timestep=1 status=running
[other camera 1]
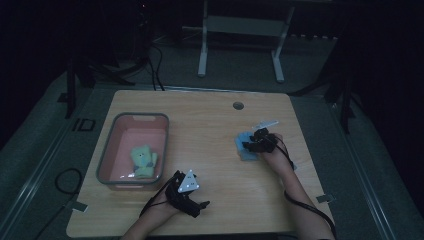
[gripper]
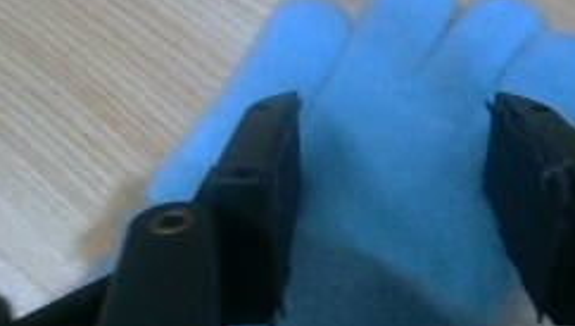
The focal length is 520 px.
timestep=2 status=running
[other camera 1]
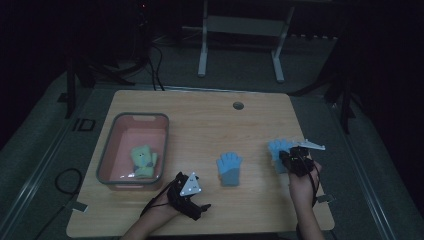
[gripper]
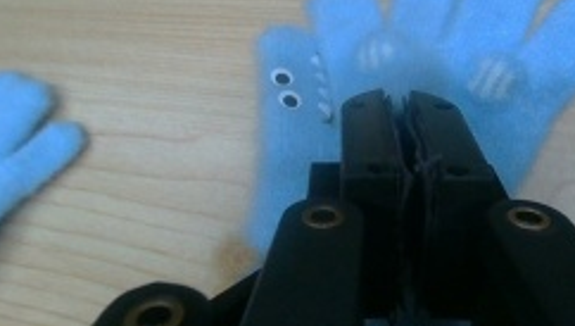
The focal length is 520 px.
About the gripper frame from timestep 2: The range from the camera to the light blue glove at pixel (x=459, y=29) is 7.6 in.
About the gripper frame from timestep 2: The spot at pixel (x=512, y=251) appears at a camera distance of 2.6 in.
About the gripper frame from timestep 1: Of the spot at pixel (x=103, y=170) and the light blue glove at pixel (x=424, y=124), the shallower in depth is the light blue glove at pixel (x=424, y=124).
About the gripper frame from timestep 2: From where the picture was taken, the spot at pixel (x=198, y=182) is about 7.6 in away.
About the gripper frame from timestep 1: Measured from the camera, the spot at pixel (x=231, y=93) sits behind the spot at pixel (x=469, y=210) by 1.3 in.
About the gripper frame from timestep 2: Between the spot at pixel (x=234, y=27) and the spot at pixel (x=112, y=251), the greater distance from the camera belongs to the spot at pixel (x=234, y=27).
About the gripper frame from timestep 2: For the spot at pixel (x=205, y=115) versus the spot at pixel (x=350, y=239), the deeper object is the spot at pixel (x=205, y=115).
